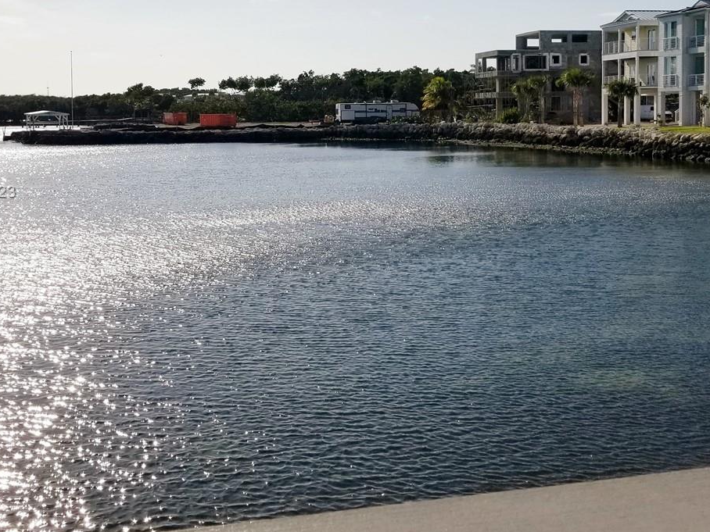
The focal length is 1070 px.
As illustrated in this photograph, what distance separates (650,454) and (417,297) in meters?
10.1

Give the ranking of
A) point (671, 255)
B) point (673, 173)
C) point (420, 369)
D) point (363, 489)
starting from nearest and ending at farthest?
point (363, 489)
point (420, 369)
point (671, 255)
point (673, 173)

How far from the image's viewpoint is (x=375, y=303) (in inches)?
788

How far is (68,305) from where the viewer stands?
20732mm

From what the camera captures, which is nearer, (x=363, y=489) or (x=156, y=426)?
(x=363, y=489)

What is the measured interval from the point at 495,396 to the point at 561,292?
816 cm

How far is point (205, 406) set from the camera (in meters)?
13.0

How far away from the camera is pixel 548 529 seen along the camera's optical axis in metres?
3.44

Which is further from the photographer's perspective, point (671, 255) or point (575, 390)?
point (671, 255)

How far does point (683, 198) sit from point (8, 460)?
3543 centimetres

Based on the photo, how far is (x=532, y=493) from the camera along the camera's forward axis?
3.89 metres

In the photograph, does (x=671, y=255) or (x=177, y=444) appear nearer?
(x=177, y=444)

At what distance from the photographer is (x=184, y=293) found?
2186 cm

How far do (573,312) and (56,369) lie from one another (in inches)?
341

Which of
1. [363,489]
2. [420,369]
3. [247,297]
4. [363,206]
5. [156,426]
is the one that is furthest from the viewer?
[363,206]

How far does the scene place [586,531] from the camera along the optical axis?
11.1ft

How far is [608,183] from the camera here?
5171cm

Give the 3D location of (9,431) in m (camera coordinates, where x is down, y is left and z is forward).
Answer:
(1.85, 3.87, 12.33)

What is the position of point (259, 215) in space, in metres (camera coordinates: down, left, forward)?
(-1.91, 3.57, 40.14)

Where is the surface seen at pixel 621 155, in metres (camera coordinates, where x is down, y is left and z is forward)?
(-8.01, -19.38, 77.15)

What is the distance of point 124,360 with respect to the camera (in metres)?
15.7

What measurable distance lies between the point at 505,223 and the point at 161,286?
48.2ft

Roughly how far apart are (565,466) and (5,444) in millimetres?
5980
